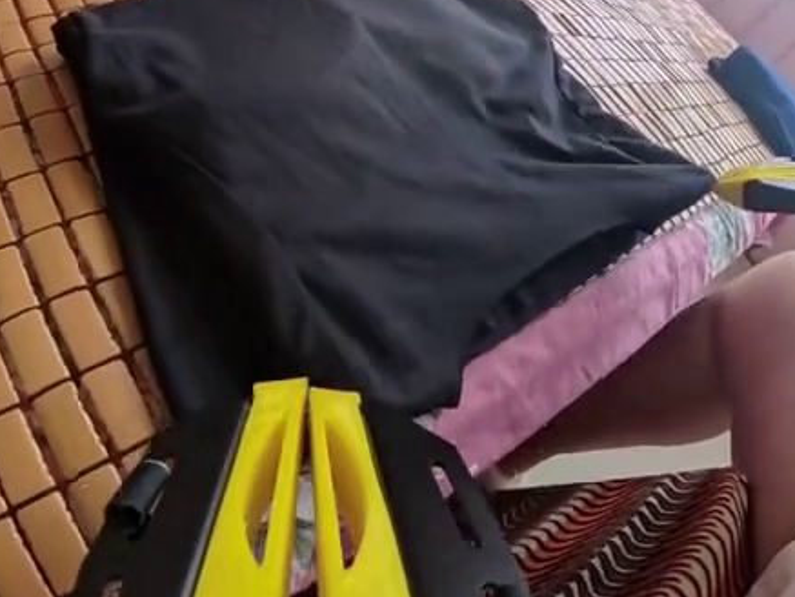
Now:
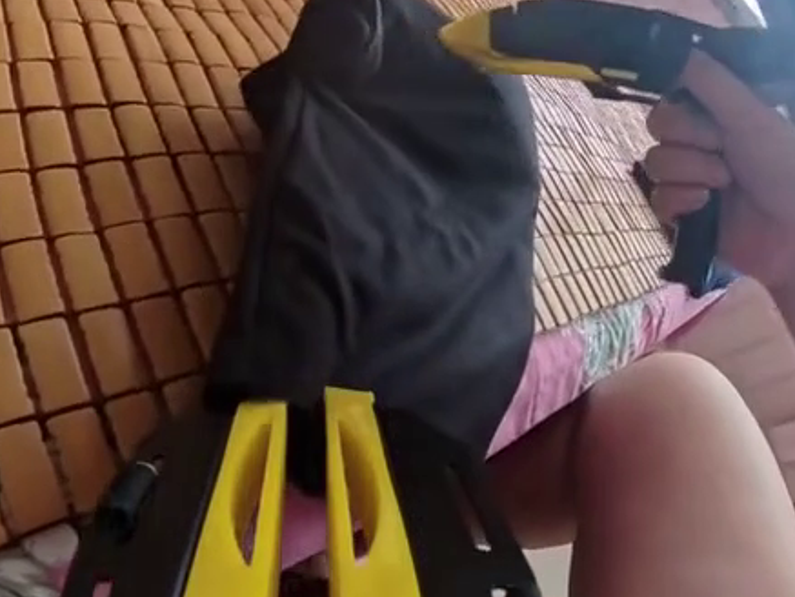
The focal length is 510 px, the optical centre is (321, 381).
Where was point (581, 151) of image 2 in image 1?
[660, 60]
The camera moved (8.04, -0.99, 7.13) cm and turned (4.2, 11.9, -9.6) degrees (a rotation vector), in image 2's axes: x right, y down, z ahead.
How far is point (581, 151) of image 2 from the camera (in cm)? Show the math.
Same point in image 1: (660, 60)
Lens distortion: too large to triangulate
Estimated depth ≈ 69.8 cm
